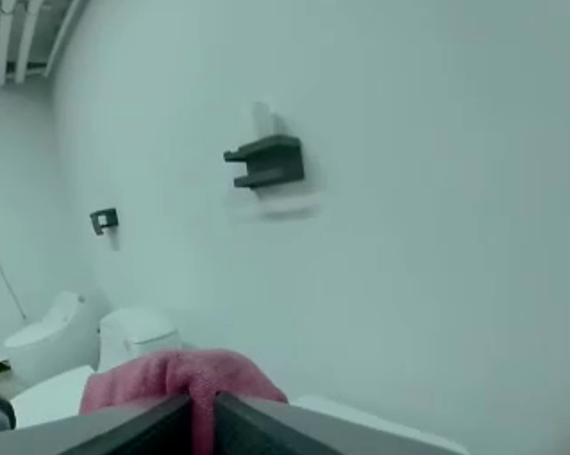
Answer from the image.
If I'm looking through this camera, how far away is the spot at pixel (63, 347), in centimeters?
Looks like 118.3 cm.
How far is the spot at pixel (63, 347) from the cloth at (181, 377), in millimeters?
Straight line: 1818 mm.
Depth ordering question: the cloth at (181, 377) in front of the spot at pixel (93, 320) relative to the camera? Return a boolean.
True
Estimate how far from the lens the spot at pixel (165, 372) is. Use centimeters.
Close to 9.5 cm.
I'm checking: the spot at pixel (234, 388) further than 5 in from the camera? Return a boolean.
False
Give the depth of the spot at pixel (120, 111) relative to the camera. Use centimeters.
Roughly 109.4 cm from the viewpoint.
